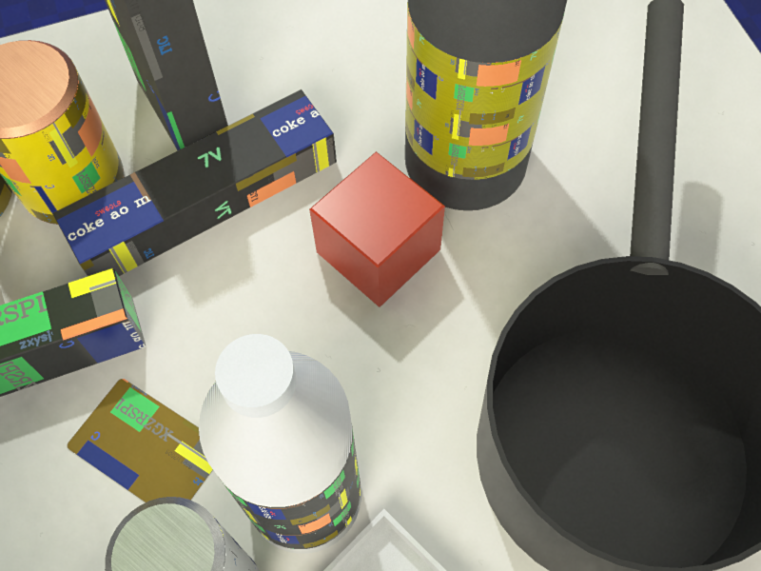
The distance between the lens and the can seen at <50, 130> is 53 cm.
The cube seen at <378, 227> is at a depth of 54 cm.
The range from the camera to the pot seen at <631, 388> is 55 cm.
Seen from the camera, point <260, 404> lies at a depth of 33 cm.
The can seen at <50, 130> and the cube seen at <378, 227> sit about 20 cm from each other.
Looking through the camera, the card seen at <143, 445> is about 55 cm away.
